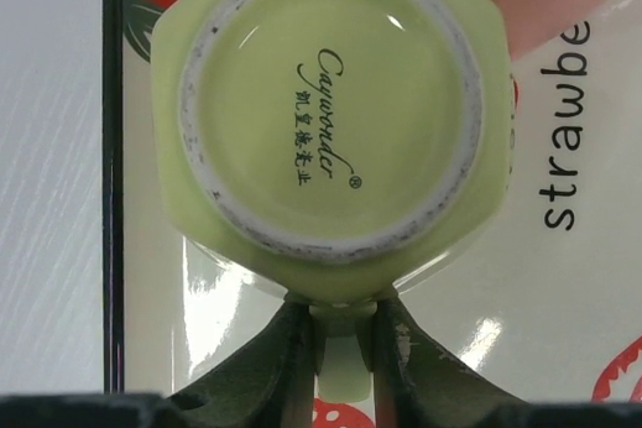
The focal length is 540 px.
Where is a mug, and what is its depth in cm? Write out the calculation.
Position in the image: (329, 56)
Edges: (158, 19), (464, 237)
Span in the image = √((464 − 158)² + (237 − 19)²) = 376 px
True span ≈ 6.4 cm
Depth = focal length × true span ÷ span in the image = 540 × 6.4 ÷ 376 = 9.2 cm
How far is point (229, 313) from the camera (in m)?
0.199
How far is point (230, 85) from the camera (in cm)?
8.6
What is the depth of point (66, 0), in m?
0.188
